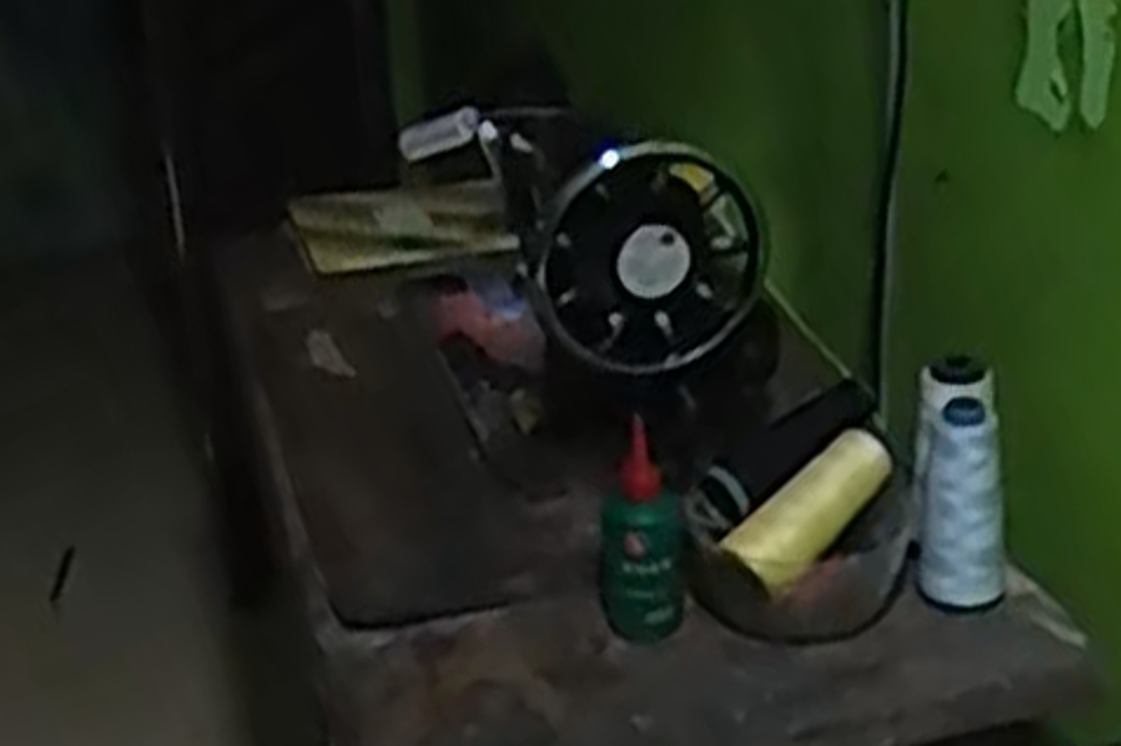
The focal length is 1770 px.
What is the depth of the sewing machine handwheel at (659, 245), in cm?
101.9
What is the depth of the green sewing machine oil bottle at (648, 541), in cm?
93.0
